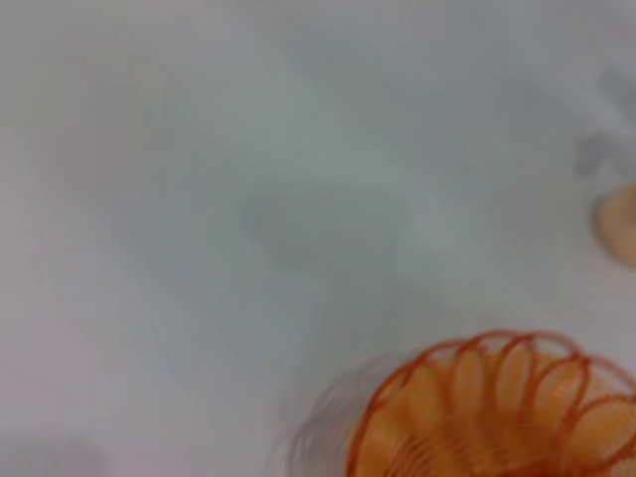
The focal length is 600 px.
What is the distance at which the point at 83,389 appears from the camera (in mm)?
278

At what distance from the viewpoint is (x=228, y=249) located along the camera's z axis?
34.1 centimetres

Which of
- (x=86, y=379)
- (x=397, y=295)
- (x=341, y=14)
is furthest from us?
(x=341, y=14)

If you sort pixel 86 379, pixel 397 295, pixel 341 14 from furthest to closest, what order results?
pixel 341 14 > pixel 397 295 > pixel 86 379

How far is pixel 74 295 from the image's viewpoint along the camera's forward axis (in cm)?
30.0

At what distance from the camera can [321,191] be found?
1.268ft

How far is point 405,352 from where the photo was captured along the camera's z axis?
336 mm

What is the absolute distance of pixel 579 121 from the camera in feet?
1.688

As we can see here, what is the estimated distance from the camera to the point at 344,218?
0.379 m

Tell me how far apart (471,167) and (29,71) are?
0.300 m

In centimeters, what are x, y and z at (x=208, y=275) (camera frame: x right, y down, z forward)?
(-5.6, 1.9, 32.8)

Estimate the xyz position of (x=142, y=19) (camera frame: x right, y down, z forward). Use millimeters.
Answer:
(-118, -155, 426)

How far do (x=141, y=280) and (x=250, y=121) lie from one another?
0.462 ft

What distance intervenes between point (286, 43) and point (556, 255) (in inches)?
9.77

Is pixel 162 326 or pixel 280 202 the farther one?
pixel 280 202

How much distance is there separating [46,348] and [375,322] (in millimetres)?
169

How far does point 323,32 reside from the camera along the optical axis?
47.9 cm

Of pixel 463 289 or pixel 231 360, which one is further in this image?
pixel 463 289

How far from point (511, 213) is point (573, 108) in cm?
15.7

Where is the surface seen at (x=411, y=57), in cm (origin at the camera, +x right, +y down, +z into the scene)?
(8.2, -15.0, 49.5)

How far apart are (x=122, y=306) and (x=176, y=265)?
36mm

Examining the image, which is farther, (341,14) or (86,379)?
(341,14)

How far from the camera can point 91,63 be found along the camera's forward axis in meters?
0.389
